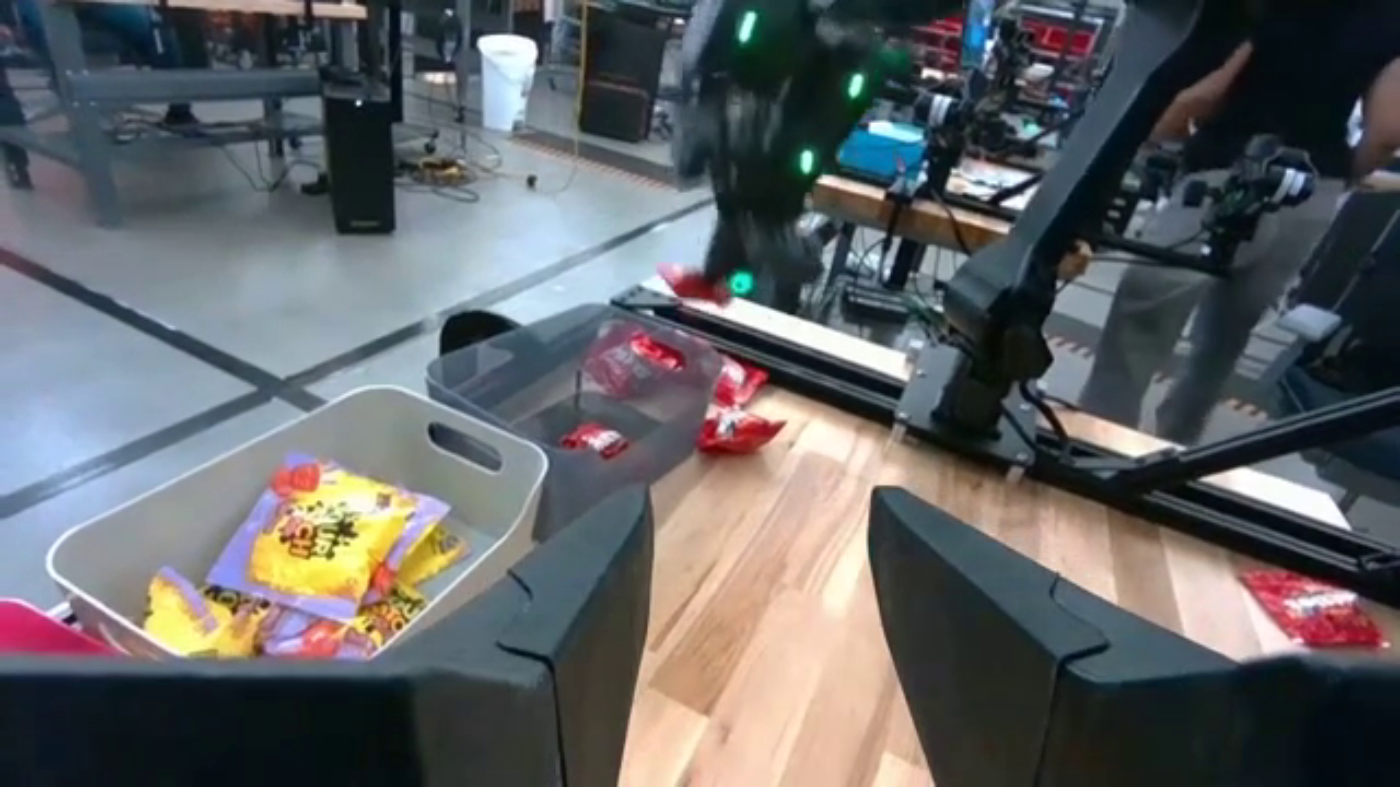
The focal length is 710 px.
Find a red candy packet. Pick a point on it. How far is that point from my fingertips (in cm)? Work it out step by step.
Where the fingertips would meet: at (770, 523), depth ≈ 11.0 cm
Red candy packet: at (736, 433), depth ≈ 58.2 cm
Forward = object depth - fingertip depth = 58.2 - 11.0 = 47.2 cm
Right of the fingertips ≈ 1.6 cm
Down from the fingertips ≈ 0.9 cm
Distance = sqrt(forward^2 + right^2 + down^2) = sqrt(47.2^2 + 1.6^2 + 0.9^2) = 47.2 cm
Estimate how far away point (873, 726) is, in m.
0.39
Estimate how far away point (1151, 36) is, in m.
0.49
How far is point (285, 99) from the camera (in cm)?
330.6
